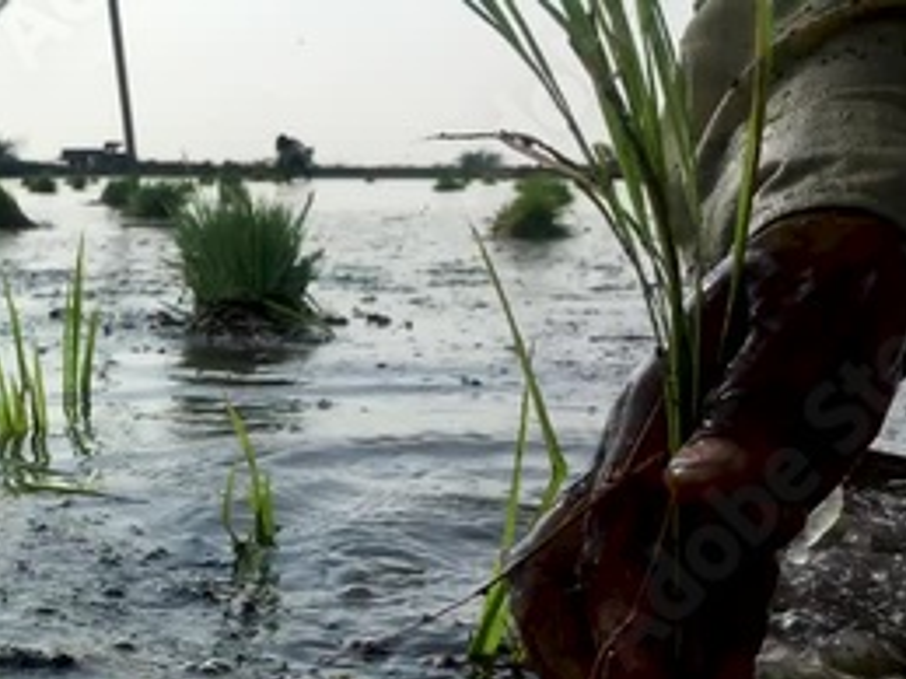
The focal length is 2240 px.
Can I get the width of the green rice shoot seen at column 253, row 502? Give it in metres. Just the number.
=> 0.04
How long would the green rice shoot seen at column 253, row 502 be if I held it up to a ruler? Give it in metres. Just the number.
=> 0.11
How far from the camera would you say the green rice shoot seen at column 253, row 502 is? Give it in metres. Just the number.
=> 1.51
